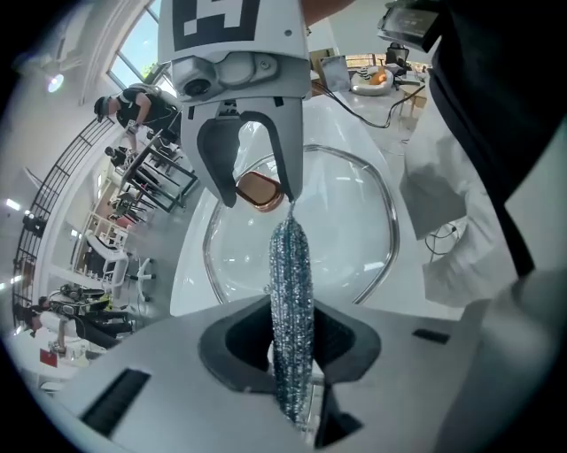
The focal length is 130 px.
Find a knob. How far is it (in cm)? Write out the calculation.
Position in the image: (259, 190)
Edges: (250, 204), (269, 177)
Size in the image = sqrt((269 - 250)^2 + (204 - 177)^2) = 33 px
Actual size: about 3.6 cm
Depth = focal length * actual size / size in the image = 130 * 3.6 / 33 = 14.2 cm
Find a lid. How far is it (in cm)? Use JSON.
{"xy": [354, 222], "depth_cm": 16.2}
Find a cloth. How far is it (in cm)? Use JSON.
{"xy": [291, 293], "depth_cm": 6.6}
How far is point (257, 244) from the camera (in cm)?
20.1
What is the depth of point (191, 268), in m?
0.225
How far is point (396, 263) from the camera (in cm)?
11.7
